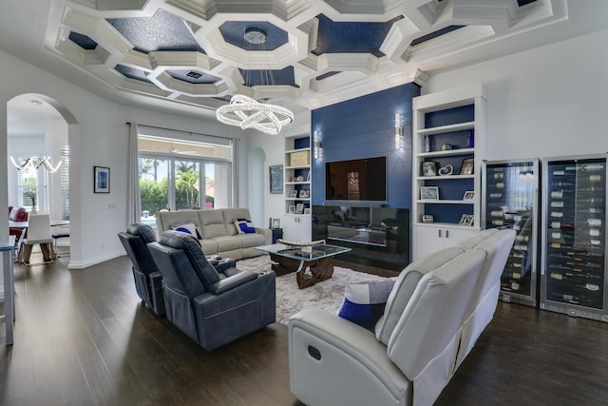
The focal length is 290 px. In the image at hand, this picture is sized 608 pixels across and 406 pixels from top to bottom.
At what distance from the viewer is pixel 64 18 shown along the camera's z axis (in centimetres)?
321

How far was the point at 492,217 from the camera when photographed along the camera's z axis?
3.84m

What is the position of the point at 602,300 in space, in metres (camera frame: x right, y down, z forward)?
(3.15, 1.03, 3.05)

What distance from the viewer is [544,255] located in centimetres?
339

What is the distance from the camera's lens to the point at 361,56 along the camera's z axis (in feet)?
14.2

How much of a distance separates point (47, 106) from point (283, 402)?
819 cm

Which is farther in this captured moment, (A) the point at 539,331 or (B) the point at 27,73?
(B) the point at 27,73

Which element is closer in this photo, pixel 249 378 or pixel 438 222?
pixel 249 378

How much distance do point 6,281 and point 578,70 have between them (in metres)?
6.56

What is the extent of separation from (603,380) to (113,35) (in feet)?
19.6

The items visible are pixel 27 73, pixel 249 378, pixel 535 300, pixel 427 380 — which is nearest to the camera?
pixel 427 380

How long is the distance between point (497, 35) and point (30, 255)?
8.74 m

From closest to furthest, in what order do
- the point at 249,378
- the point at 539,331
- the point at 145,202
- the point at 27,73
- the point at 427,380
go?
1. the point at 427,380
2. the point at 249,378
3. the point at 539,331
4. the point at 27,73
5. the point at 145,202

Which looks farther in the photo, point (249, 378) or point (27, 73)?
point (27, 73)

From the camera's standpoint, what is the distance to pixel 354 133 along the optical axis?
5660mm

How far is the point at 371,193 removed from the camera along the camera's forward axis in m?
5.41

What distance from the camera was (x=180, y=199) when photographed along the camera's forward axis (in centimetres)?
741

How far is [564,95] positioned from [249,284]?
14.7 ft

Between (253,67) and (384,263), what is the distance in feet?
12.9

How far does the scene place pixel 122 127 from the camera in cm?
628

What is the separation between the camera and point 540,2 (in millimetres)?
3182

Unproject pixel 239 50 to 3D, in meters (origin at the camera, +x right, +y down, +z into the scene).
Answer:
(-0.93, -2.21, 4.20)

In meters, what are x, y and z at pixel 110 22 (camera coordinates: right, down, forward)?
(-2.35, -2.19, 3.52)
